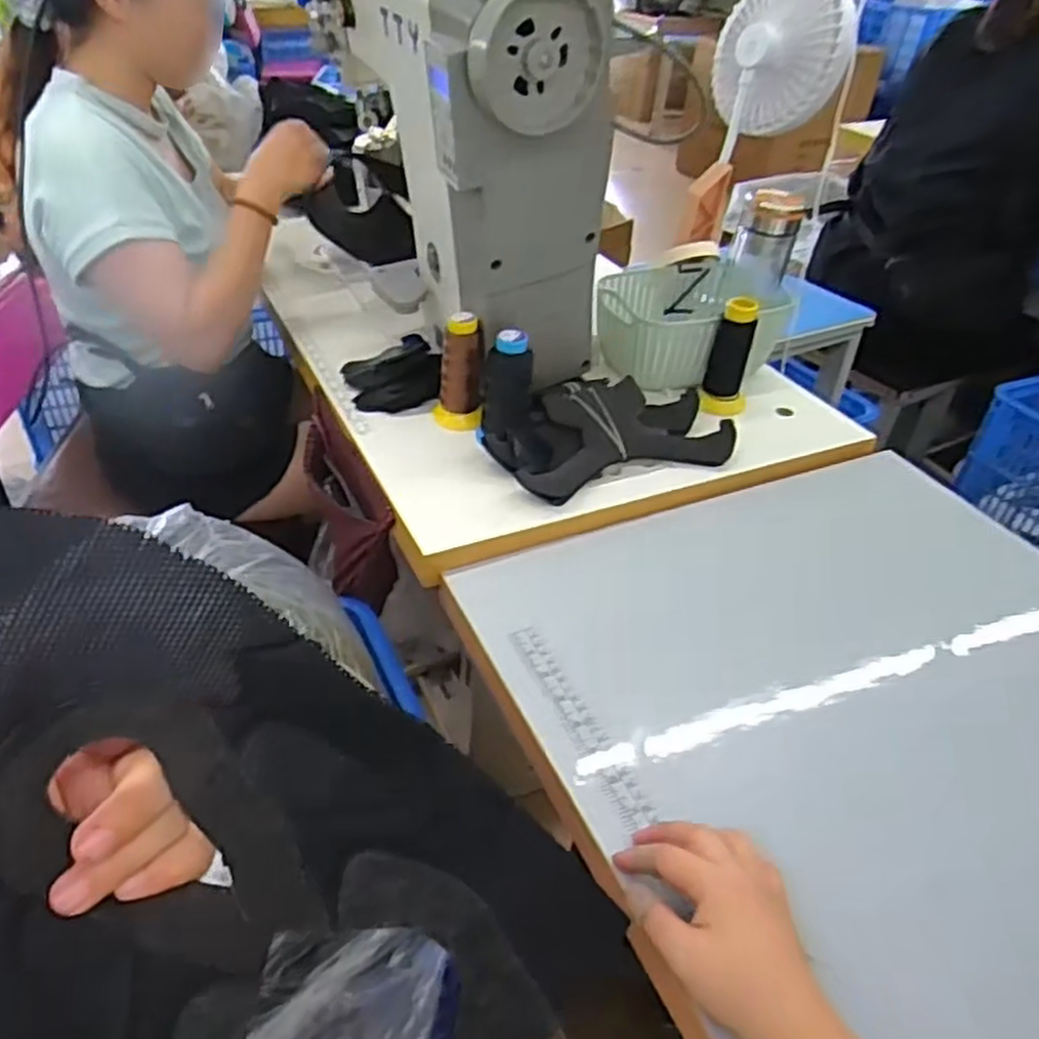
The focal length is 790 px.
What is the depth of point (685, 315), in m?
0.895
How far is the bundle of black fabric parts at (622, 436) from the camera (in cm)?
82.1
